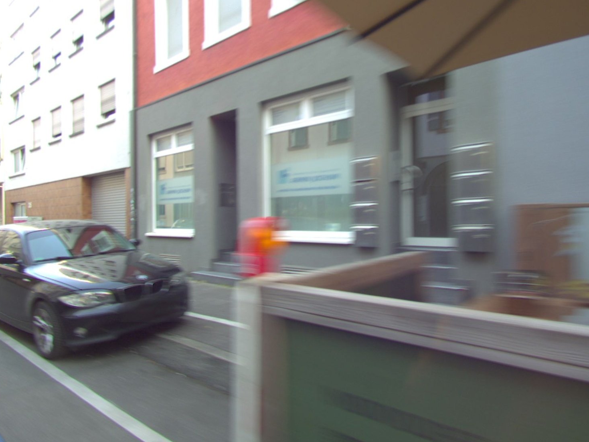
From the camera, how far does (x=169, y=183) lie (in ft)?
32.3

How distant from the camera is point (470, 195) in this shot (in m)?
4.91

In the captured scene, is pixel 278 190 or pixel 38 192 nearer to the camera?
pixel 278 190

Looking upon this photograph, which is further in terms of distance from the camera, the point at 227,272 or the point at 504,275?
the point at 227,272

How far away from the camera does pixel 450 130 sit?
5.75 meters

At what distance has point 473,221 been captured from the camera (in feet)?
16.1

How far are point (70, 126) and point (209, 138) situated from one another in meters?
7.90

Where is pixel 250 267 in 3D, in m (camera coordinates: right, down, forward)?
(-0.83, 0.85, 7.52)

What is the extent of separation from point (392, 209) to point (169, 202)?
6016mm

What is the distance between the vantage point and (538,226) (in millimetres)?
4353

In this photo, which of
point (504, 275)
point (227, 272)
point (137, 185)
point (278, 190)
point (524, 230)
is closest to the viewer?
point (524, 230)

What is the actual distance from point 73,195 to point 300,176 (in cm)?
970

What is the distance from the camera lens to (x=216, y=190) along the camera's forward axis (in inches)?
333

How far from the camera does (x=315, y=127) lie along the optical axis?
703 centimetres

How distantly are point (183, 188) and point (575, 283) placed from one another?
25.0 ft

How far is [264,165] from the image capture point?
24.3ft

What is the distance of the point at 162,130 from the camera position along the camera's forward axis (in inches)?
375

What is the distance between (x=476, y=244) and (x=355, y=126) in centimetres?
241

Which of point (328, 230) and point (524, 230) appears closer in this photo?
point (524, 230)

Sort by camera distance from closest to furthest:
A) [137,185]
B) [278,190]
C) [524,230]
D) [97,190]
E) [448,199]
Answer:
[524,230] → [448,199] → [278,190] → [137,185] → [97,190]

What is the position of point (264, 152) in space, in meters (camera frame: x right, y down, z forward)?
(-0.56, -1.24, 7.44)

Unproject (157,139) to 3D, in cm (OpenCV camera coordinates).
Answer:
(-344, -199, 991)

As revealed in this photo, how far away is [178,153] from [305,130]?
3.54 m
